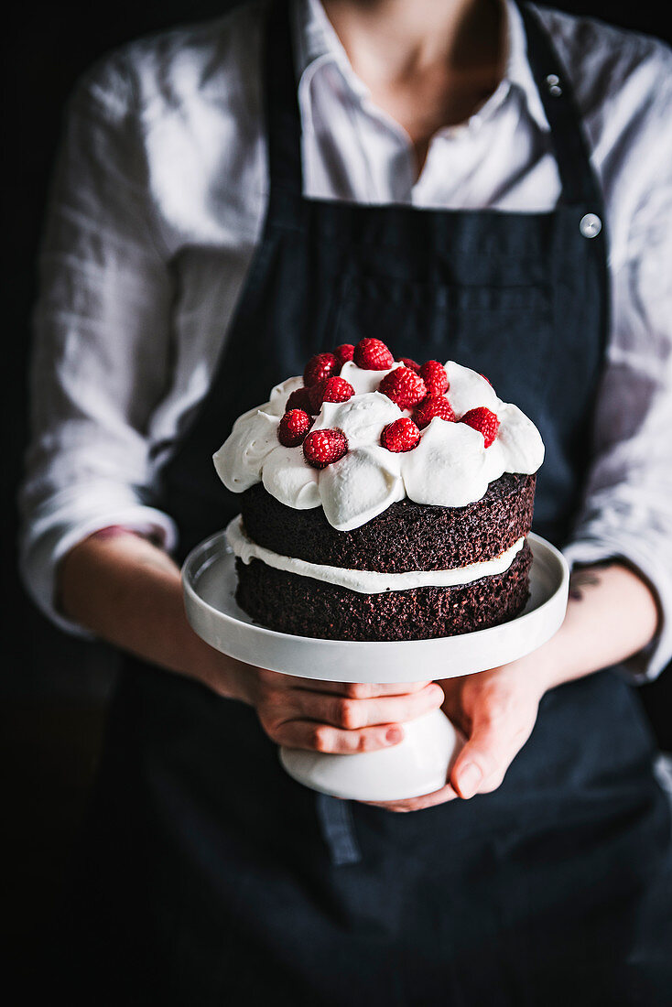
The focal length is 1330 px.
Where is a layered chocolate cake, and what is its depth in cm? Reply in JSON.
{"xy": [381, 500], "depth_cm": 70.8}
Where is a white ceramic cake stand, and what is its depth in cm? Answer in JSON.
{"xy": [373, 667], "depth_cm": 69.7}
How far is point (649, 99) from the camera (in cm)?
99.3
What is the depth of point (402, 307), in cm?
96.4
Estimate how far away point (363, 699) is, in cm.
75.4
